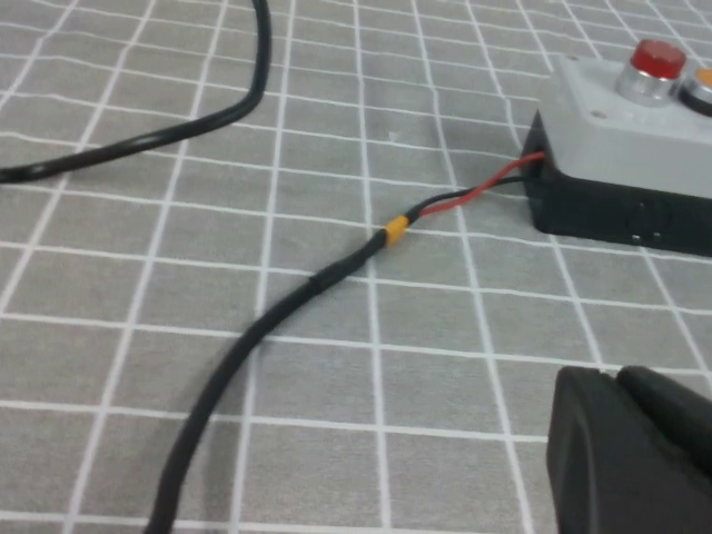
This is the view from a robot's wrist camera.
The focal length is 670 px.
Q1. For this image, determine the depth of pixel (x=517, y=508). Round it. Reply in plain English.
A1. Looks like 23 cm.

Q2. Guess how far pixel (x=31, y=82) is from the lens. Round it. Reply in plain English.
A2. Roughly 38 cm from the viewpoint.

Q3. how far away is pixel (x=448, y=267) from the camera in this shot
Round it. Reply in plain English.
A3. About 32 cm from the camera.

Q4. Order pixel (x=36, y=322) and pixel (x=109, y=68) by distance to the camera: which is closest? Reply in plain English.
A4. Pixel (x=36, y=322) is closest.

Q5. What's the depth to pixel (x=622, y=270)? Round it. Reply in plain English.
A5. Close to 33 cm.

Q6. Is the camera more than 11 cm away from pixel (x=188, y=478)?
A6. yes

